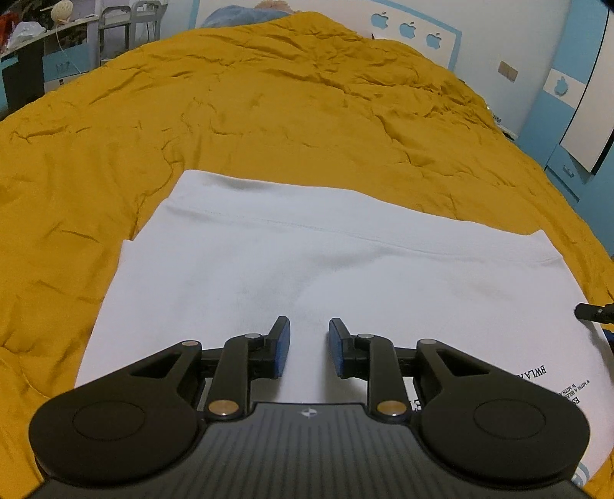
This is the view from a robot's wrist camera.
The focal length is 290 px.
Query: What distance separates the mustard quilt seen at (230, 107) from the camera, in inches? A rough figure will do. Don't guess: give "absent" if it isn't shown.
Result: 16 inches
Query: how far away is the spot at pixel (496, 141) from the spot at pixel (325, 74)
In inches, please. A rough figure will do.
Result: 23 inches
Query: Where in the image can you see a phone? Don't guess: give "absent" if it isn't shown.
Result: absent
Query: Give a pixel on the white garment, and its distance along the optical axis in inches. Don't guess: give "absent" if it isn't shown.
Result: (268, 261), 7 inches
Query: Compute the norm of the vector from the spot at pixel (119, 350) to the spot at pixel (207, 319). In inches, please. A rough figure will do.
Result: 2 inches
